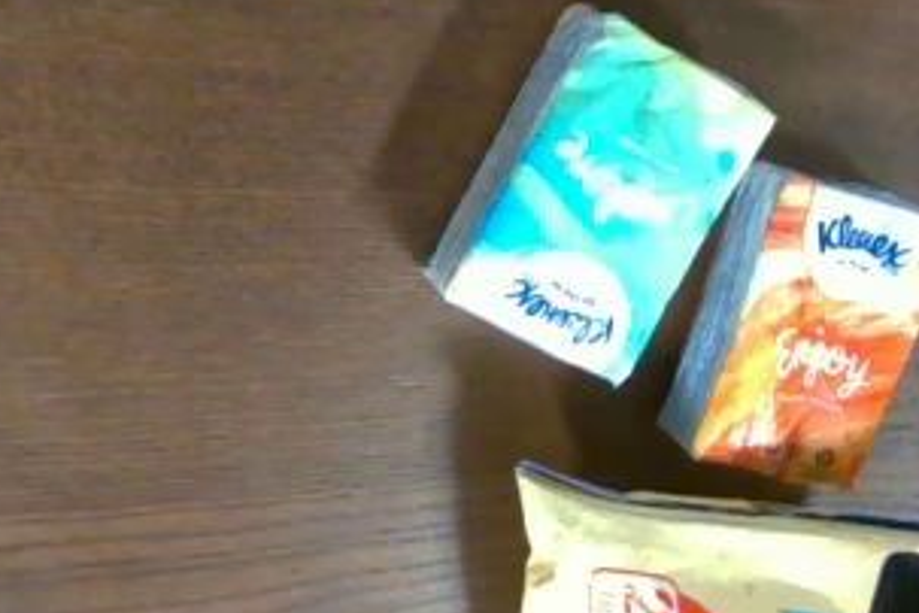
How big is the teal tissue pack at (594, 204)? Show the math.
Actual size ≈ 7.3 cm
Edges: (523, 337), (677, 51)
Size in the image = √((677 − 523)² + (337 − 51)²) = 325 px
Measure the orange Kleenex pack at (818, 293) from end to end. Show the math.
Actual size ≈ 7.3 cm
Edges: (761, 469), (853, 187)
Size in the image = √((853 − 761)² + (469 − 187)²) = 297 px
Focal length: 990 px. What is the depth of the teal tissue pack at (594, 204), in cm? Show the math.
Depth = focal length × actual size / size in the image = 990 × 7.3 / 325 = 22.2 cm
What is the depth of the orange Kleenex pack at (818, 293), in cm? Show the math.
Depth = focal length × actual size / size in the image = 990 × 7.3 / 297 = 24.3 cm
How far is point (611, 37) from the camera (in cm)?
21.6
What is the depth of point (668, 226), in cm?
23.0
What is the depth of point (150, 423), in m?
0.246
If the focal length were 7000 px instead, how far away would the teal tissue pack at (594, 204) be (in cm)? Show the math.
Depth = focal length × actual size / size in the image = 7000 × 7.3 / 325 = 157.2 cm
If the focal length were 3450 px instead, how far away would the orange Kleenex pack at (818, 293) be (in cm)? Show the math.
Depth = focal length × actual size / size in the image = 3450 × 7.3 / 297 = 84.8 cm
